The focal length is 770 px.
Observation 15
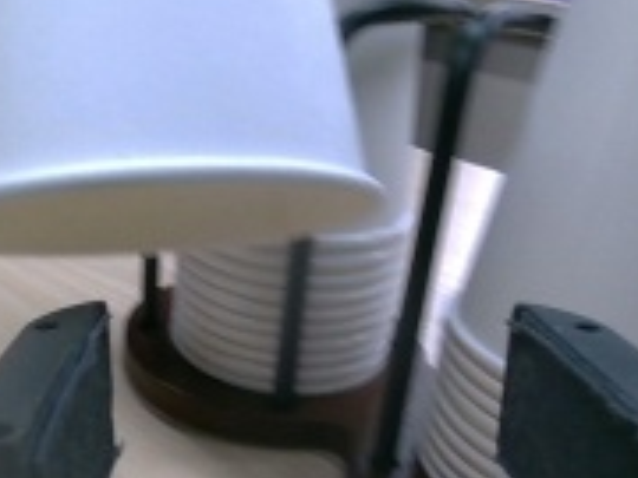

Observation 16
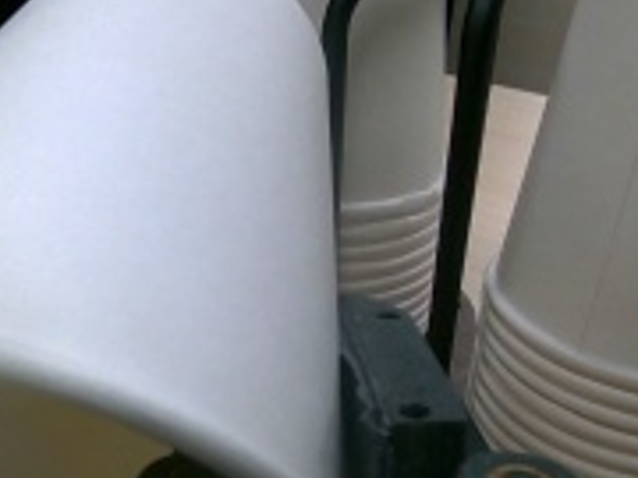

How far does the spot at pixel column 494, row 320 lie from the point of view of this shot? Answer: The camera is 18.6 centimeters from the spot at pixel column 494, row 320.
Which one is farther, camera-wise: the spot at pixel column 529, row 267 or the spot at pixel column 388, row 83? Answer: The farther one is the spot at pixel column 388, row 83.
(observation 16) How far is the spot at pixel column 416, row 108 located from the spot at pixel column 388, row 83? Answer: They're about 1.4 centimeters apart.
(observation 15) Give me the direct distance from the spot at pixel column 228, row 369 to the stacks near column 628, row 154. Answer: It's about 13.0 centimeters.
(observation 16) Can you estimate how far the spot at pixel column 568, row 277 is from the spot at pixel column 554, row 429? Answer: ~3.5 centimeters
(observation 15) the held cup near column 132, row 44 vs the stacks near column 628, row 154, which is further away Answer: The more distant is the stacks.
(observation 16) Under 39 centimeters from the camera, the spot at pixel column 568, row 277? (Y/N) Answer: Y.
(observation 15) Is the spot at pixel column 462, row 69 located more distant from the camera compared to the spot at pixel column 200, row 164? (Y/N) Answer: Y.
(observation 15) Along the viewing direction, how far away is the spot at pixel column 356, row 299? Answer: Its depth is about 23.4 centimeters.
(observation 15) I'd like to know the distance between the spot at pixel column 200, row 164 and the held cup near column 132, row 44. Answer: About 1.8 centimeters, straight-line.
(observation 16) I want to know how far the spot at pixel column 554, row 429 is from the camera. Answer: Depth: 17.3 centimeters.
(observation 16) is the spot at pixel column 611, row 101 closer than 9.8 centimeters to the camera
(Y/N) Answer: N.
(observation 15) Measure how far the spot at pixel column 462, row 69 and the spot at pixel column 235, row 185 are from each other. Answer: 9.3 centimeters
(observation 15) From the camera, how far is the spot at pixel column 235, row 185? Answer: Its depth is about 10.0 centimeters.
